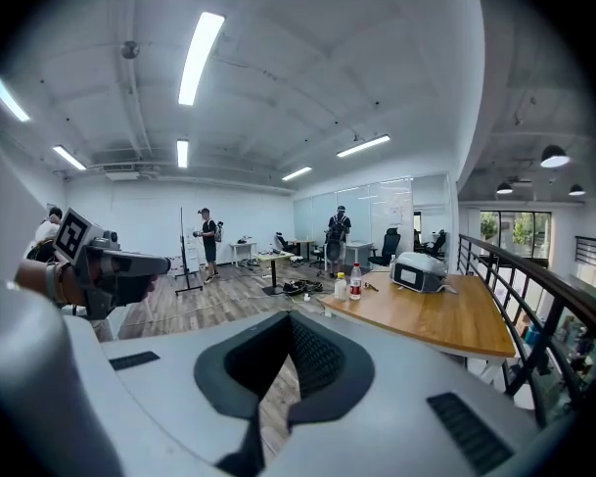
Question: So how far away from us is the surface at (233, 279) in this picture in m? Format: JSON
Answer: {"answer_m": 3.51}

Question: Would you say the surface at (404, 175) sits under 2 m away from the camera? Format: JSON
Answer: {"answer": false}

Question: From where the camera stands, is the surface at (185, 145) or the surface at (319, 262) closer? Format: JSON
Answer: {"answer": "surface at (185, 145)"}

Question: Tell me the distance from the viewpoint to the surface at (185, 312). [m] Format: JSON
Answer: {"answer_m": 1.83}

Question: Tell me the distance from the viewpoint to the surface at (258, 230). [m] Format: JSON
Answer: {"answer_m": 5.54}

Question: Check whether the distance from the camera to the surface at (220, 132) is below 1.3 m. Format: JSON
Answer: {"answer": false}

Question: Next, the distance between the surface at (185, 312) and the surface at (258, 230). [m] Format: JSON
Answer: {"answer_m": 4.00}

